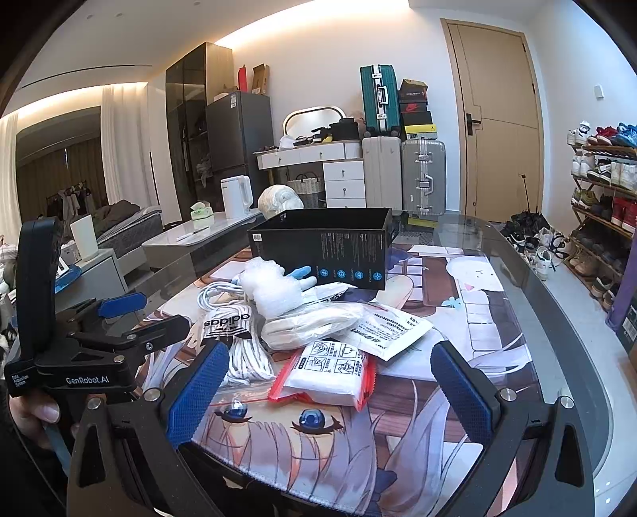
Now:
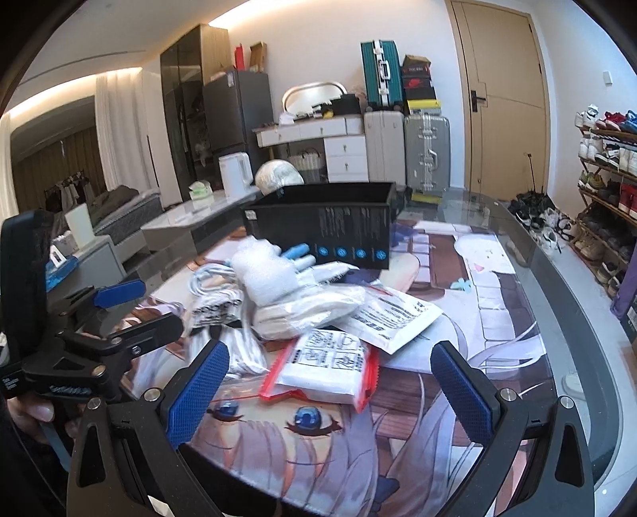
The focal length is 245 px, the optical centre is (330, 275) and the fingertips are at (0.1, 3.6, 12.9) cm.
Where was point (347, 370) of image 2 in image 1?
[348, 375]
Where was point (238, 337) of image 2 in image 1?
[247, 347]
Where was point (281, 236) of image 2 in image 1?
[285, 258]
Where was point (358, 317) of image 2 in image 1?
[356, 331]
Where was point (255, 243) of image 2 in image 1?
[263, 263]
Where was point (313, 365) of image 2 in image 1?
[317, 370]
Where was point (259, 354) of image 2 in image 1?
[267, 362]
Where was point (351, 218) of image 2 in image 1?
[350, 242]
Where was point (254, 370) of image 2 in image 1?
[262, 377]
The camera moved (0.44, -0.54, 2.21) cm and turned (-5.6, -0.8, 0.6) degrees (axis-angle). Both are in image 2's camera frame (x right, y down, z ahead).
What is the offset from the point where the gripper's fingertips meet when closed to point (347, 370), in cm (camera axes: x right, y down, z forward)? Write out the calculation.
Same point in image 1: (348, 375)
Lens distortion: small
Corrected for the turn = (348, 375) rotated by (5.6, 0.8, -0.6) degrees = (352, 348)
Disparity in y = 348 - 370 = -22 px
Pixels from centre = 348 - 275 = 73 px
Depth = (focal length * move down - pixels from centre * move ahead) / disparity = (245 * (-0.54) - 73 * 2.21) / (-22) = (-132.3 - 161.33) / (-22) = -293.63 / (-22) = 13.3 cm
Right of the camera ≈ 0.9 cm
Down from the camera ≈ 5.5 cm
Offset = (right, down, depth) - fingertips = (0.9, 5.5, 13.3) - (0.1, 3.6, 12.9) = (0.8, 1.9, 0.4) cm
Would the fingertips close on that exact spot? no
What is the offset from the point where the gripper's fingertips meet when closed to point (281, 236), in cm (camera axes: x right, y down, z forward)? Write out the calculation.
Same point in image 1: (285, 258)
Lens distortion: small
Corrected for the turn = (285, 258) rotated by (5.6, 0.8, -0.6) degrees = (288, 234)
Disparity in x = 288 - 281 = 7 px, too small to triangulate
Depth by eye ≈ 27.5 cm
Right of the camera ≈ -5.7 cm
Down from the camera ≈ -4.4 cm
Offset = (right, down, depth) - fingertips = (-5.7, -4.4, 27.5) - (0.1, 3.6, 12.9) = (-5.8, -8.0, 14.6) cm
Would the fingertips close on that exact spot? no
